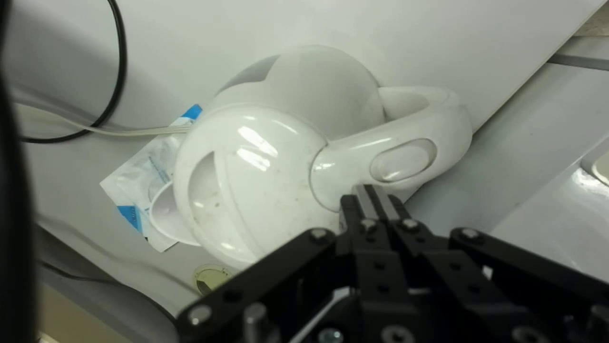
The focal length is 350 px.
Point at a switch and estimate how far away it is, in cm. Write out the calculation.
Location: (403, 160)
Endpoints: (371, 174), (436, 149)
Apparent size = √((436 − 371)² + (174 − 149)²) = 70 px
Real size ≈ 3.6 cm
Depth = focal length × real size ÷ apparent size = 350 × 3.6 ÷ 70 = 18.0 cm
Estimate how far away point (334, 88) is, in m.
0.23
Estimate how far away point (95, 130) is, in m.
0.47
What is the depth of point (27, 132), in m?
0.50
